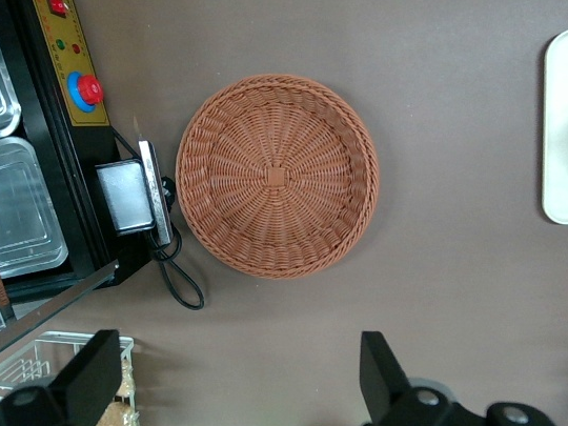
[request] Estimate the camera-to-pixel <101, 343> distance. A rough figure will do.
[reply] 0.13 meters.
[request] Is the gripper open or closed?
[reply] It is open.
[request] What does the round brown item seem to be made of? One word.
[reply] Wicker
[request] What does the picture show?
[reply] A round woven basket sits on a grey surface near a black machine with a yellow control panel, a white rack, and dark gripper fingers at the bottom edge.
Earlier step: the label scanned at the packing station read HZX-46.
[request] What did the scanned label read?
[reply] The scanned label read HZX-46.
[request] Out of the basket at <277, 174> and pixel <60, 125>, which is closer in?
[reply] Pixel <60, 125>.
